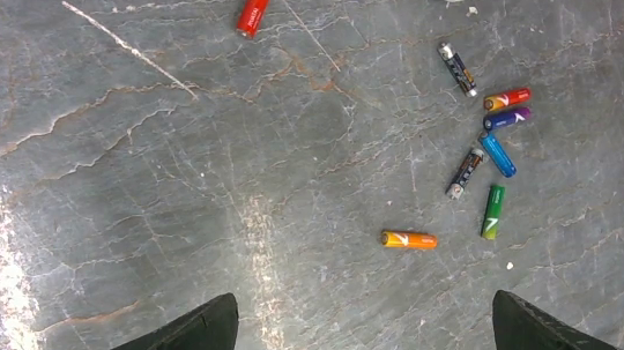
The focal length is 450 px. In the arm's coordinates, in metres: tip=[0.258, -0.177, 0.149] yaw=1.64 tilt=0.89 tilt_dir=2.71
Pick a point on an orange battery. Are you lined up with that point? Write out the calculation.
Orange battery: pixel (394, 239)
Where the gripper would land, going straight down: (244, 252)
Gap right in the image ≈ 0.101 m
Gap up in the image ≈ 0.002 m
Image right, in the arm's axes = (cos(yaw), sin(yaw)) = (cos(1.64), sin(1.64)) = (-0.069, 0.998)
Image up, in the arm's axes = (-sin(yaw), cos(yaw)) = (-0.998, -0.069)
Move = gap right * image right + gap up * image up = 0.101 * (-0.069, 0.998) + 0.002 * (-0.998, -0.069) = (-0.009, 0.101) m
New position = tip + move = (0.258, -0.177) + (-0.009, 0.101) = (0.249, -0.076) m
Distance to move = sqrt((-0.009)^2 + 0.101^2) = 0.101 m
Lined up (within 0.02 m)? 0.101 >= 0.02, so no
